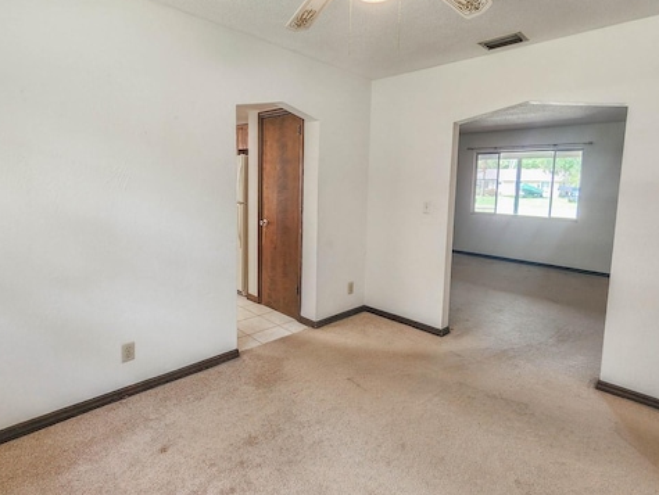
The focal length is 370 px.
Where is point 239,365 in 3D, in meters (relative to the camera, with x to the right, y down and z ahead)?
(-0.67, 0.87, 2.89)

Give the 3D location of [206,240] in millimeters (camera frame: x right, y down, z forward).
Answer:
(-877, -60, 2691)

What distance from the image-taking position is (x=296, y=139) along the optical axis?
11.4ft

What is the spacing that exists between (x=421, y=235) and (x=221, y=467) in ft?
7.98

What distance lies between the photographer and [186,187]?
253 centimetres

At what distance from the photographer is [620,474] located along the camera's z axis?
6.09ft

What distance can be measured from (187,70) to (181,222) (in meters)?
1.01

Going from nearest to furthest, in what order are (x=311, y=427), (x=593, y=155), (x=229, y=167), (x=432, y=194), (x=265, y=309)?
(x=311, y=427) → (x=229, y=167) → (x=432, y=194) → (x=265, y=309) → (x=593, y=155)

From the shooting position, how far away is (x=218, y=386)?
8.57ft

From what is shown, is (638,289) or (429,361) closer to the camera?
(638,289)

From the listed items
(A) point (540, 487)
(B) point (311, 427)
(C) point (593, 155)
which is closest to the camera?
(A) point (540, 487)

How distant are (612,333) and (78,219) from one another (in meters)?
3.45

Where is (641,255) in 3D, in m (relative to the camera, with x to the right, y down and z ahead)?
(2.02, 0.05, 2.39)

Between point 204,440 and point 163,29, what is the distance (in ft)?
7.92

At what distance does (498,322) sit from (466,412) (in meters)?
1.78

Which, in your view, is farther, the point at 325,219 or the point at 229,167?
the point at 325,219

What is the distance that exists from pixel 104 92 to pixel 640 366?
3.73 m

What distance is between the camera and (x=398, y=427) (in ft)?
7.22

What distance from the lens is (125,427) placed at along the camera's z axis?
2.17 meters

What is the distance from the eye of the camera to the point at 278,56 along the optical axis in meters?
2.86

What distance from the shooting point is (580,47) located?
244 centimetres

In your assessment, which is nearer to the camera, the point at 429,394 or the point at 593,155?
the point at 429,394

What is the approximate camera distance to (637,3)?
2007 millimetres
